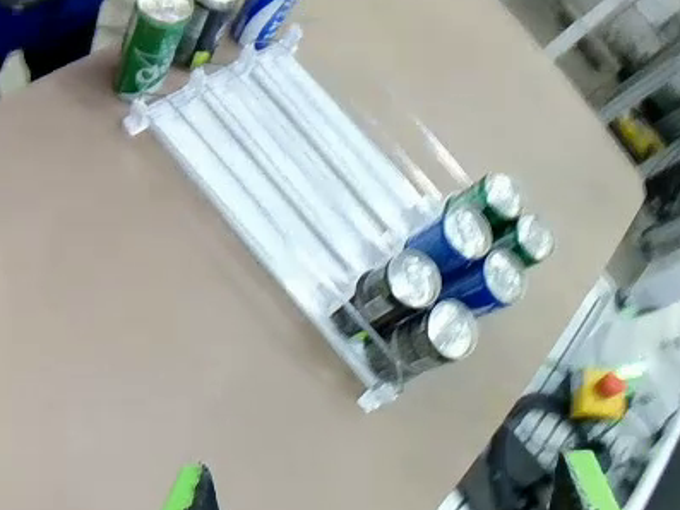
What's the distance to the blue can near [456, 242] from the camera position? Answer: Approximately 0.537 metres.
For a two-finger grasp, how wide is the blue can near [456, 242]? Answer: About 0.061 metres across.
